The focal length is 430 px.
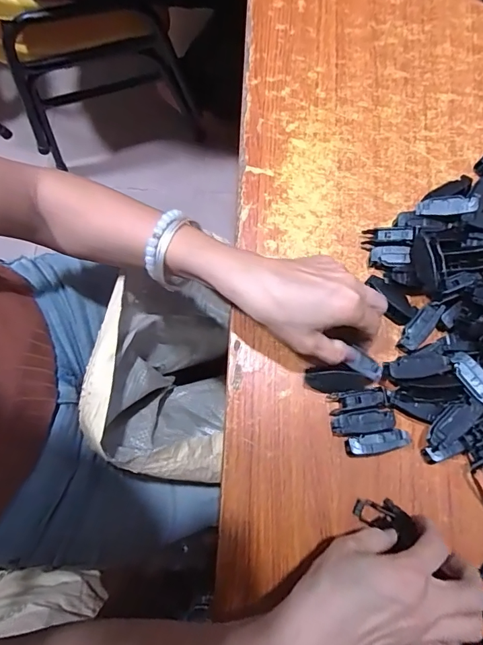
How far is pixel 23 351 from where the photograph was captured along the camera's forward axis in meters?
0.370

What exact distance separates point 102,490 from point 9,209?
284mm

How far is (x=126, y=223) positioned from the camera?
0.333 meters

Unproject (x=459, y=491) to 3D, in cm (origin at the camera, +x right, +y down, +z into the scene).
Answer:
(17.7, 13.7, 34.6)

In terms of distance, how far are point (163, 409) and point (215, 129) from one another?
767 millimetres

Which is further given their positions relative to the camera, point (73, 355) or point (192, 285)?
point (192, 285)

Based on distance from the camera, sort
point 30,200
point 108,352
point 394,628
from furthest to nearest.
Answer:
1. point 108,352
2. point 30,200
3. point 394,628

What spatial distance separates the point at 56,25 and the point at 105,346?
631mm

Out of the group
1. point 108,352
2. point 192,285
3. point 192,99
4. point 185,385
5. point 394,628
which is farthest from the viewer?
point 192,99

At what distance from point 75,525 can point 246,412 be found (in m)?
0.221

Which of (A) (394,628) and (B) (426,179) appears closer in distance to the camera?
(A) (394,628)

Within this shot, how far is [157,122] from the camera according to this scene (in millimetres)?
1062

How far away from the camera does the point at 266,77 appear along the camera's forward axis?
418mm

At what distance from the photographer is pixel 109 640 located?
285mm

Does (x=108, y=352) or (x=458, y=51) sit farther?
(x=458, y=51)

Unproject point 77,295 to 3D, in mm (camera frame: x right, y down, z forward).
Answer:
(-179, -30, 468)

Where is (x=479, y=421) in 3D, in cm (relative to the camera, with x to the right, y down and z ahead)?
(18.2, 7.6, 32.8)

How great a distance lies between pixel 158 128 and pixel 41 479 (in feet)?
3.045

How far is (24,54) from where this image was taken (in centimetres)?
72.6

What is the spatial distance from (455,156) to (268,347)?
25.4 cm

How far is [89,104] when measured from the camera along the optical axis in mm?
1040

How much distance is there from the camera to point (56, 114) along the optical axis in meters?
1.059

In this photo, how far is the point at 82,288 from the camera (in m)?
0.473
